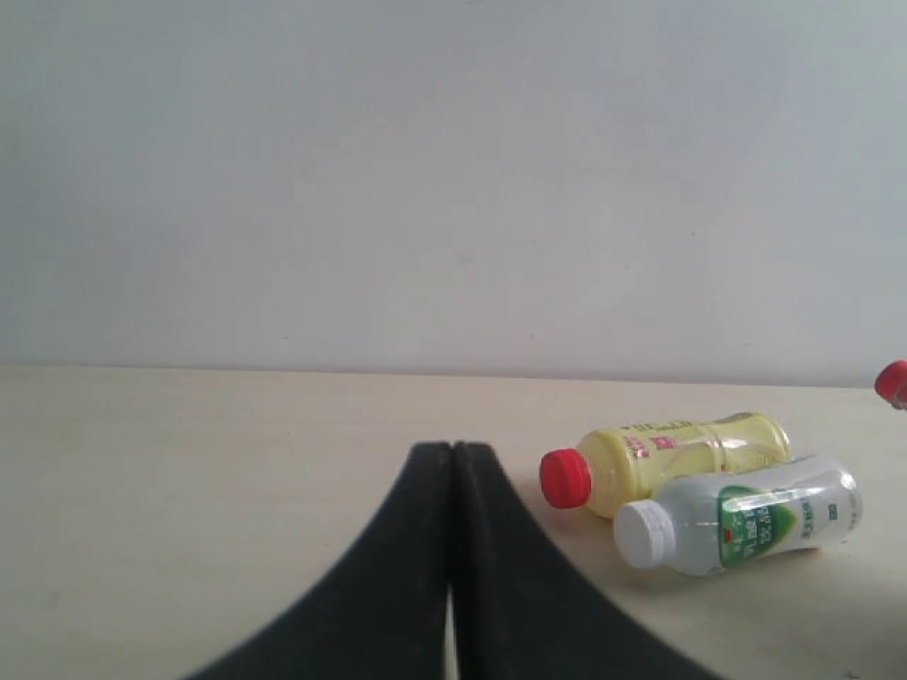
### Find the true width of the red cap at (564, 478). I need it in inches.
Something like 1.5 in.

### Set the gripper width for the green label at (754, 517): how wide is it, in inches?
The green label at (754, 517): about 1.6 in.

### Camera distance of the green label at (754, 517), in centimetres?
The green label at (754, 517) sits about 44.7 cm away.

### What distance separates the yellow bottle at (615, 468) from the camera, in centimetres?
I'd estimate 48.9 cm.

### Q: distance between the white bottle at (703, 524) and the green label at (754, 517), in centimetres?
Somewhere around 3.8 cm.

